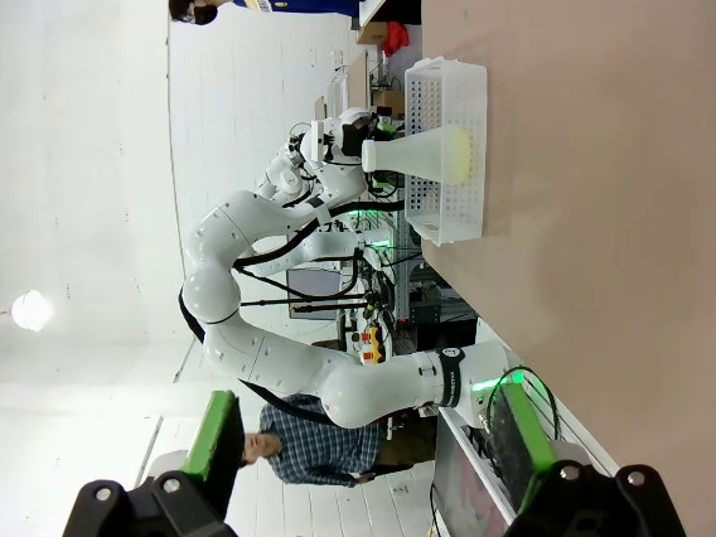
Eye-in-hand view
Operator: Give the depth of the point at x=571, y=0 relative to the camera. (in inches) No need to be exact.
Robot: 16 inches
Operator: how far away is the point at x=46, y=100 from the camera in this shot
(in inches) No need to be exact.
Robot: 152 inches
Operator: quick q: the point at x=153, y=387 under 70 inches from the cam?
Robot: No
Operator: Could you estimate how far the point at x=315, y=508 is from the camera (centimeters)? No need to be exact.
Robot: 271 centimeters
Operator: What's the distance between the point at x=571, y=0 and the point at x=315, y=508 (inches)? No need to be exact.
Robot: 119 inches
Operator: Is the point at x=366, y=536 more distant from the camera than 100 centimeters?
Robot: Yes
